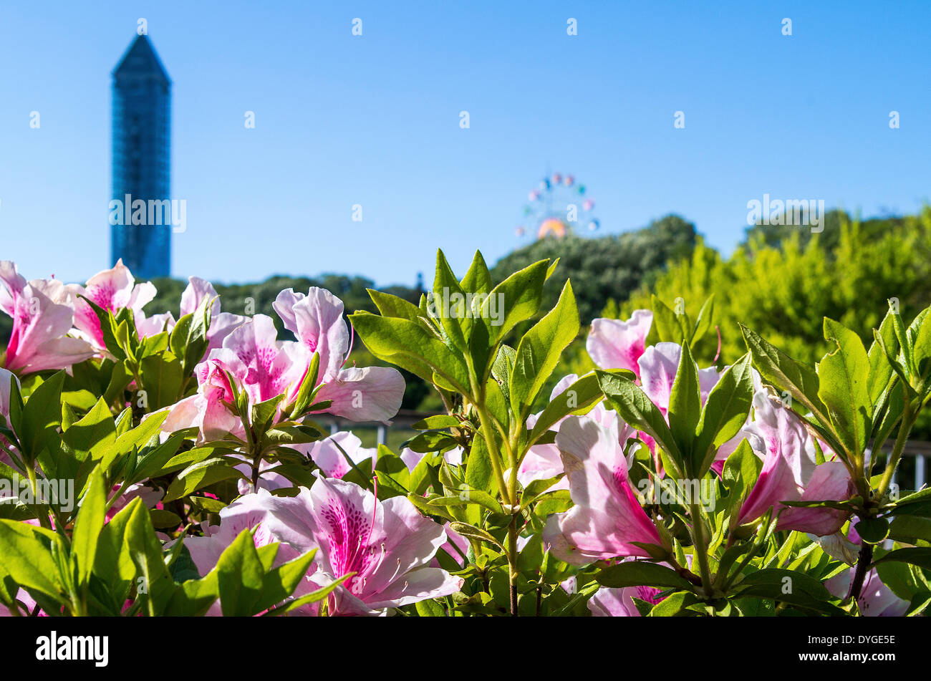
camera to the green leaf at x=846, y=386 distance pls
15.6 in
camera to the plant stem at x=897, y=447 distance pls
15.8 in
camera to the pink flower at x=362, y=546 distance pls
15.0 in
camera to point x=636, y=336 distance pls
22.0 in
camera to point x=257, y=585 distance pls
12.4 in
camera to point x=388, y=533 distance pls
15.1 in
